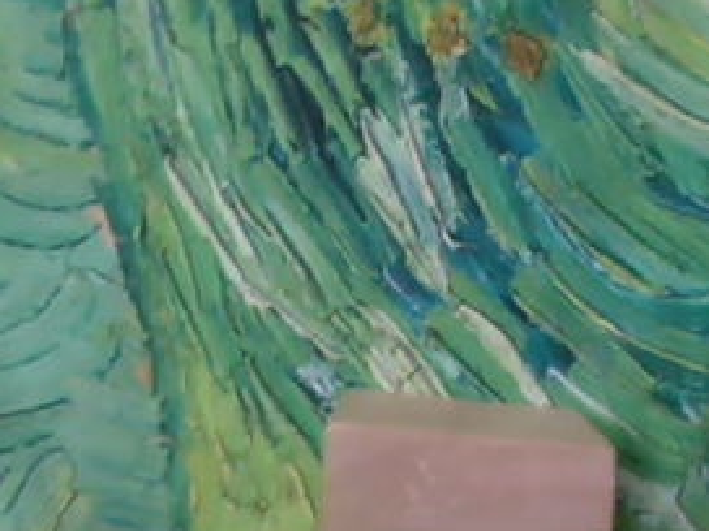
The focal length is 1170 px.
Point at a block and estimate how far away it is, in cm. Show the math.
Pixel: (470, 485)
Edge pixels: (324, 491), (613, 508)
Size in the image = √((613 − 324)² + (508 − 491)²) = 289 px
Actual size ≈ 5.7 cm
Distance = focal length × actual size ÷ size in the image = 1170 × 5.7 ÷ 289 = 23.1 cm
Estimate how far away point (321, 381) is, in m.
0.286
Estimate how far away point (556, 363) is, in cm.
28.9
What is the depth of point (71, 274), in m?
0.283
